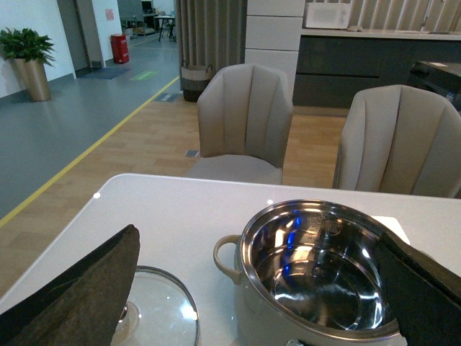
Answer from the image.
In the wrist camera frame, the gripper points at the lid at (159, 316) by going down.
Compared with the jaws, the lid at (159, 316) is off to the left.
